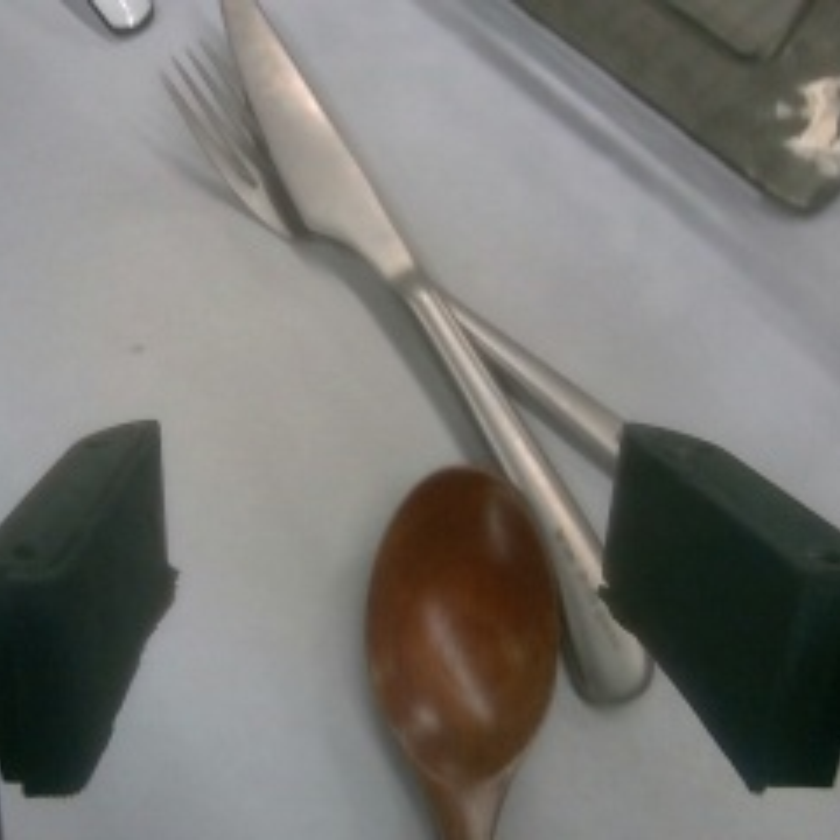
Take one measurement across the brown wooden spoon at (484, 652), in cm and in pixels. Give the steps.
Actual span ≈ 4.1 cm
Edges: (365, 652), (558, 652)
Apparent span = 558 - 365 = 193 px
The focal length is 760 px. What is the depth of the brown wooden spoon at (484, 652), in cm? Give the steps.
Distance from the camera = focal length * actual span / apparent span = 760 * 4.1 / 193 = 16.1 cm
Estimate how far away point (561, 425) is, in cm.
19.2
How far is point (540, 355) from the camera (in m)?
0.201
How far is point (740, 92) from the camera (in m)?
0.202
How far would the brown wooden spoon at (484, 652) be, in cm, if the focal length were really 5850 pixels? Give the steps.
Distance from the camera = focal length * actual span / apparent span = 5850 * 4.1 / 193 = 124.3 cm
